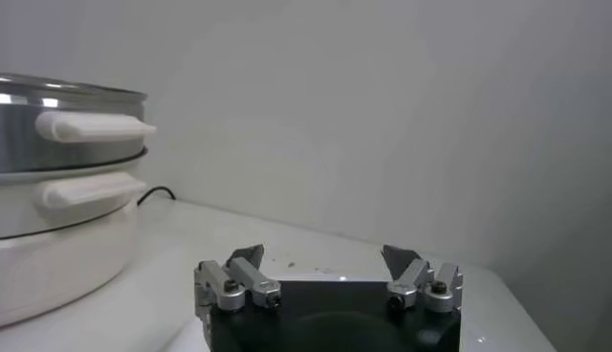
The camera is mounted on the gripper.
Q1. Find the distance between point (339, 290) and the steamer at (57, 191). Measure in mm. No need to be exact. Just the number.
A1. 260

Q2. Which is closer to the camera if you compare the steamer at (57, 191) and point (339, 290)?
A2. point (339, 290)

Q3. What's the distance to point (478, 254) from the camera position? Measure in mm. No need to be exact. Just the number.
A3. 566

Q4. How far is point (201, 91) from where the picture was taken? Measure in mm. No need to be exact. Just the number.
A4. 629

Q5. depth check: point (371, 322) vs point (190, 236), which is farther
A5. point (190, 236)

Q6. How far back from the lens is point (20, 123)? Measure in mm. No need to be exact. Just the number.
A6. 245

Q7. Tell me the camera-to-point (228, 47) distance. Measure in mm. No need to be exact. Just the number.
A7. 600

